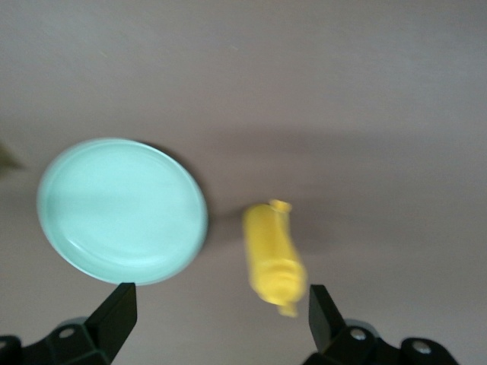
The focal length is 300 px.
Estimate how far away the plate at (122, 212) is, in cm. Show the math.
Physical size ≈ 21.0 cm
Edge pixels: (43, 177), (201, 245)
Apparent size = √((201 - 43)² + (245 - 177)²) = 172 px
Distance = focal length × physical size / apparent size = 300 × 21.0 / 172 = 36.6 cm
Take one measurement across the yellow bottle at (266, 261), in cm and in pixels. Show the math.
Physical size ≈ 5.2 cm
Edge pixels: (248, 266), (297, 255)
Apparent size = √((297 - 248)² + (266 - 255)²) = 50 px
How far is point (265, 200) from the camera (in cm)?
40.5
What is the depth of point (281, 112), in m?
0.369
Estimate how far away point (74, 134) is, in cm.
35.6
